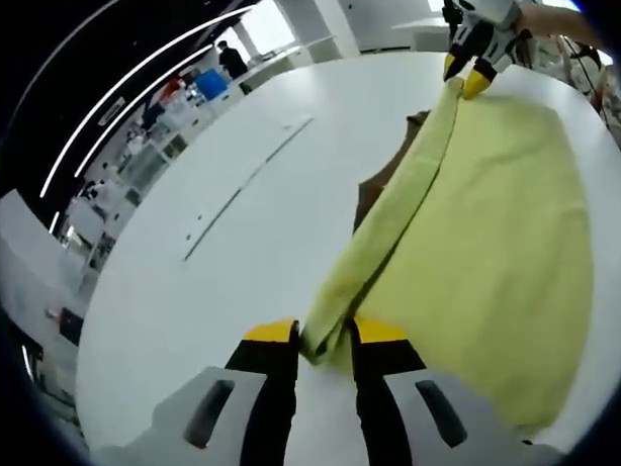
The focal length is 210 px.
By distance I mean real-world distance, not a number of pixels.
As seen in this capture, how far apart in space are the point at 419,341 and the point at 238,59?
475.3cm

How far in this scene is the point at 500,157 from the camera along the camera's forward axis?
0.13 metres

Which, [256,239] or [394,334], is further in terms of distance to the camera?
[256,239]

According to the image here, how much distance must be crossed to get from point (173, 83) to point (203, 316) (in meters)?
6.65

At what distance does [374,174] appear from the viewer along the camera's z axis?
0.19 m

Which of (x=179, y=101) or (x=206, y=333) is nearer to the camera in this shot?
(x=206, y=333)

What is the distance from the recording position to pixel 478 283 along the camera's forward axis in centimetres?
9.5

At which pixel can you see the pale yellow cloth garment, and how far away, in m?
(486, 236), 0.106 m

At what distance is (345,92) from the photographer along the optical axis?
33.5cm

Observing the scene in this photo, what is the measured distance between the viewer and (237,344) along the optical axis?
150 millimetres

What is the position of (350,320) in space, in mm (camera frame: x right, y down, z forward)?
(23, 53, 119)

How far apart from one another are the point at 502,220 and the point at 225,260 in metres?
0.25

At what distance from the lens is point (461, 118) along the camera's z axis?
0.17 meters

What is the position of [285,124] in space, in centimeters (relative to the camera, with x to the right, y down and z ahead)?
(-4.6, -18.9, 34.2)

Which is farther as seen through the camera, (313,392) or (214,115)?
(214,115)

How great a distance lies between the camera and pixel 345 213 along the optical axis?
0.577ft

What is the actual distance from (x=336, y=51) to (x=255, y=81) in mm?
1570

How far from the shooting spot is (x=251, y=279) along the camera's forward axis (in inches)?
7.12

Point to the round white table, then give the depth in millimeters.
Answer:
(224, 256), 215 millimeters
